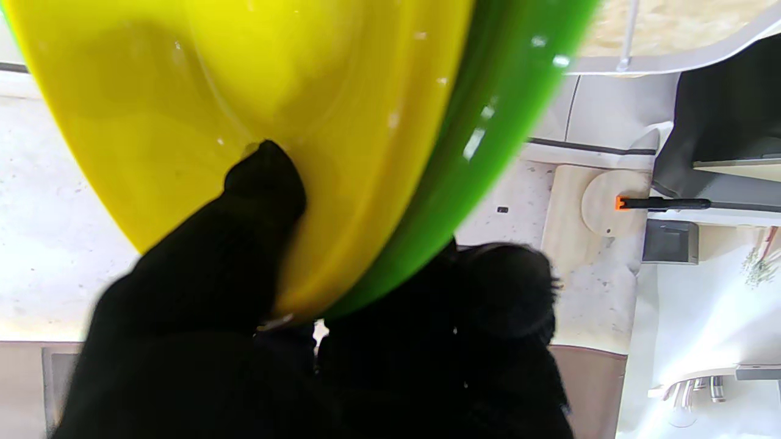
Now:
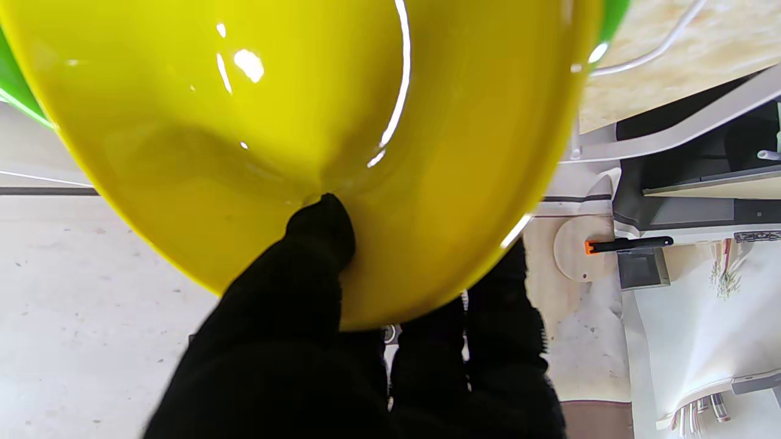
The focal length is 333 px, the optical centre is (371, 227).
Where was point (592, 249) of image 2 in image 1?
[622, 204]
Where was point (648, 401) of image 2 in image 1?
[646, 370]
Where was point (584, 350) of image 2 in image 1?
[592, 302]
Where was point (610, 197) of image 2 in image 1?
[654, 153]
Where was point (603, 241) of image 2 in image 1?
[635, 198]
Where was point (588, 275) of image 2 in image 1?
[612, 230]
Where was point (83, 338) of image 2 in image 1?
hidden
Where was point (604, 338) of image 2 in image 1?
[614, 293]
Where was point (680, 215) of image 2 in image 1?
[727, 194]
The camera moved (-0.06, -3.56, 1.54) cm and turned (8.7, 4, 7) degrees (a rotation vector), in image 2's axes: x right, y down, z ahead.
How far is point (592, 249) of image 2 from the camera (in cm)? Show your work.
Match in image 1: (622, 204)
Lens distortion: small
With the camera's turn undone = (622, 204) rotated by (-8.7, -4, -7) degrees = (585, 227)
Parallax in y = 227 - 249 = -22 px
Pixels from centre = 227 - 227 = 0 px
Depth = (focal length × move down - pixels from centre × move ahead) / parallax = (333 × (-3.56) - 0 × 1.54) / (-22) = (-1185.48 - 0) / (-22) = -1185.48 / (-22) = 53.9 cm
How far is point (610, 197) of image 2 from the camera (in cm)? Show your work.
Match in image 1: (654, 153)
Lens distortion: small
With the camera's turn undone = (654, 153) rotated by (-8.7, -4, -7) degrees = (602, 177)
Parallax in y = 177 - 197 = -20 px
Pixels from centre = 177 - 227 = -50 px
Depth = (focal length × move down - pixels from centre × move ahead) / parallax = (333 × (-3.56) - (-50) × 1.54) / (-20) = (-1185.48 - (-77)) / (-20) = -1108.48 / (-20) = 55.4 cm
